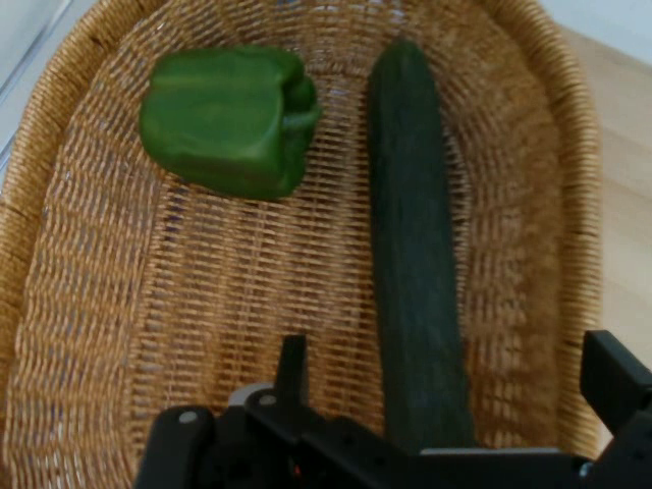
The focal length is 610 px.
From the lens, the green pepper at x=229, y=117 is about 11 inches away.
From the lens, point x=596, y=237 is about 10 inches away.
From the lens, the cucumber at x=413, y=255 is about 11 inches away.
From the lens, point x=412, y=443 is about 10 inches away.
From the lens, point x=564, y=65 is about 10 inches away.
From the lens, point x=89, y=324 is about 13 inches away.
